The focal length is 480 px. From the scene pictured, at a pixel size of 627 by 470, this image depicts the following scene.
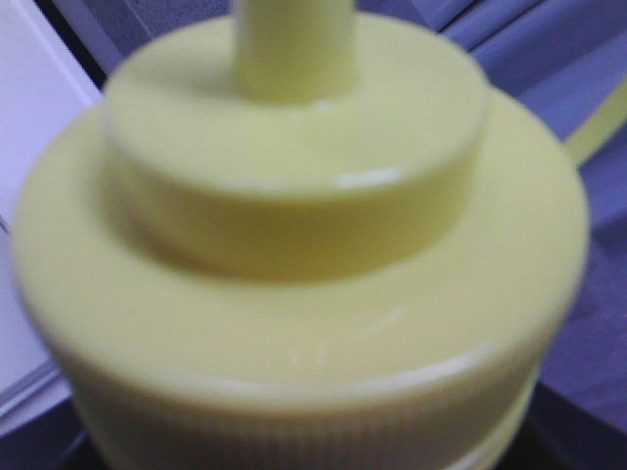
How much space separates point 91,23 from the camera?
1.406 feet

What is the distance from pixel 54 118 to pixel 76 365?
40.7cm

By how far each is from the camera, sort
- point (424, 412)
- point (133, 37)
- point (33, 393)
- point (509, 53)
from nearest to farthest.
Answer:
1. point (424, 412)
2. point (33, 393)
3. point (133, 37)
4. point (509, 53)

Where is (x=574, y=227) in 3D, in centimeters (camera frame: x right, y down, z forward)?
(3.6, 0.1, 6.6)

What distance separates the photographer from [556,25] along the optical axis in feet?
2.640

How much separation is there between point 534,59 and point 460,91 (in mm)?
918

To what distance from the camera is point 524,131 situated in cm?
7.7

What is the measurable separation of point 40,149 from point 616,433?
0.415 metres

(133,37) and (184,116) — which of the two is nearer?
(184,116)

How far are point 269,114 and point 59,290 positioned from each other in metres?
0.033

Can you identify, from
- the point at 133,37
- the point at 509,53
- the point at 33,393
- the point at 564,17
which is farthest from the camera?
the point at 509,53

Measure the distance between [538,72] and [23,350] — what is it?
0.907 meters

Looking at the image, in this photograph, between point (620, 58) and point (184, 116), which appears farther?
point (620, 58)

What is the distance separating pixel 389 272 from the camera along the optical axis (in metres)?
0.060

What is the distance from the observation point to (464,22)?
0.867 metres

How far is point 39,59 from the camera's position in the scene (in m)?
0.416

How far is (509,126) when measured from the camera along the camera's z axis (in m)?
0.077

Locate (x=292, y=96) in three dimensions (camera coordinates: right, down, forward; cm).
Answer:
(-0.2, -1.6, 6.2)

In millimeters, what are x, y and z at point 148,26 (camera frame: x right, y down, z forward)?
(-127, -154, 380)

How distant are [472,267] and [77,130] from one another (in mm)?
61

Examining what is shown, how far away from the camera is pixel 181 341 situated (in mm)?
53

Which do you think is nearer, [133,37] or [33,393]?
[33,393]

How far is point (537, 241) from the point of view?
64 millimetres
